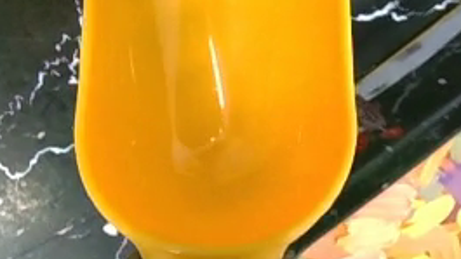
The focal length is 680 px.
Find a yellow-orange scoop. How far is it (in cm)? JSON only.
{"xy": [218, 94], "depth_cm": 12.0}
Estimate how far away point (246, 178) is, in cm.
11.9
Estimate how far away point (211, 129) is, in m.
0.12
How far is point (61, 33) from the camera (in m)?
0.21
